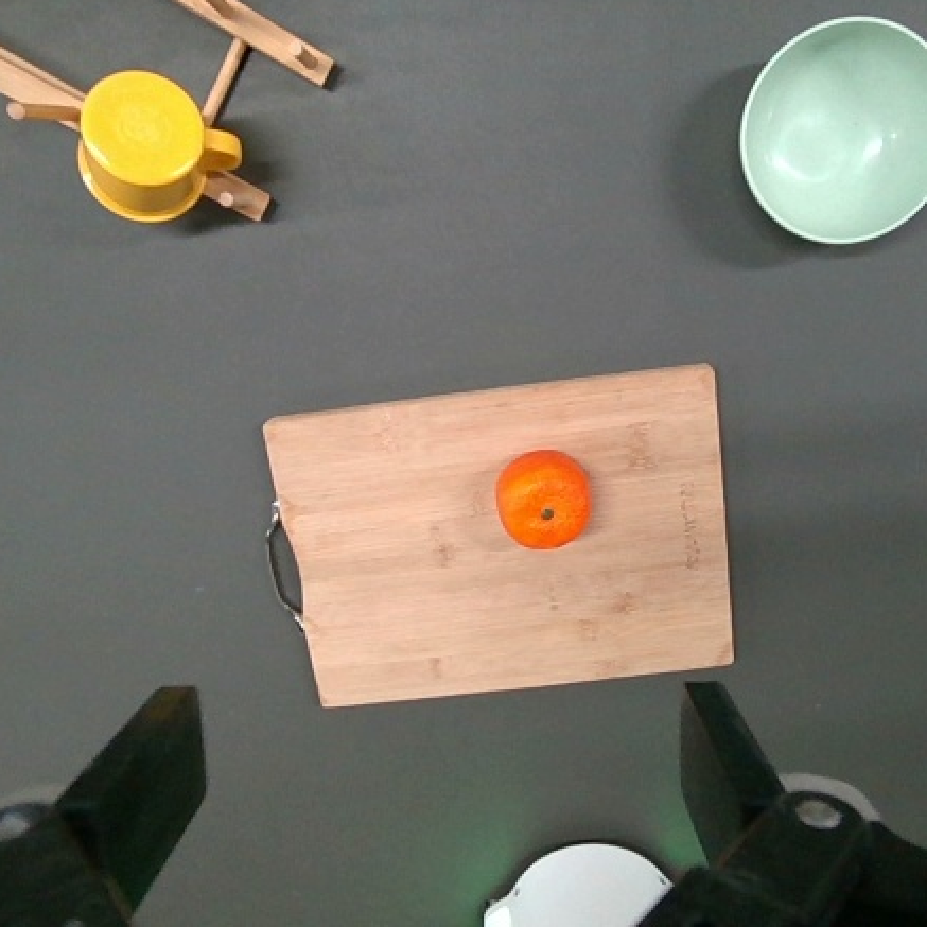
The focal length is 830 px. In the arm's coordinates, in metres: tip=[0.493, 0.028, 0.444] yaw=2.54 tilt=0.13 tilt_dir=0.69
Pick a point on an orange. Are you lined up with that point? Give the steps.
Orange: pixel (544, 482)
Going straight down, the gripper lands at: (504, 382)
Gap right in the image: about 0.027 m
Gap up in the image: about -0.059 m
Image right, in the arm's axes = (cos(yaw), sin(yaw)) = (cos(2.54), sin(2.54)) = (-0.824, 0.566)
Image up, in the arm's axes = (-sin(yaw), cos(yaw)) = (-0.566, -0.824)
Move = gap right * image right + gap up * image up = 0.027 * (-0.824, 0.566) + (-0.059) * (-0.566, -0.824) = (0.011, 0.064) m
Goal = tip + move = (0.493, 0.028) + (0.011, 0.064) = (0.504, 0.092) m
Length of the move = sqrt(0.011^2 + 0.064^2) = 0.065 m
Lined up (within 0.02 m)? 0.065 >= 0.02, so no
